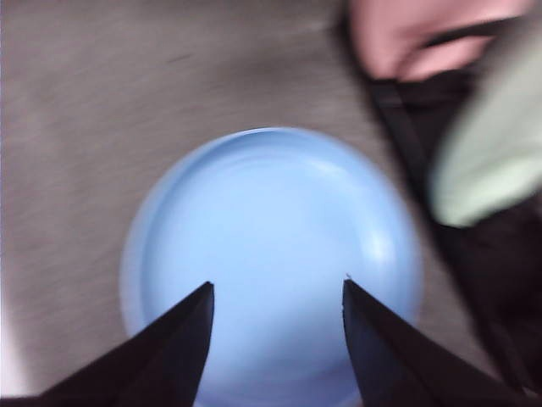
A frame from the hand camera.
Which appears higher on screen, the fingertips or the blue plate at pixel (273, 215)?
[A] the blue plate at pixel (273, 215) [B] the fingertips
[A]

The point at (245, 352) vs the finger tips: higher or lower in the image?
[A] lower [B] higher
[A]

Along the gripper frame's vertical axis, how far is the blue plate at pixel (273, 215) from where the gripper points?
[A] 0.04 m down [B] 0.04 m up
[A]

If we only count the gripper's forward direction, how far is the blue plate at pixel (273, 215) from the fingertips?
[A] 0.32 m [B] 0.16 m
[B]

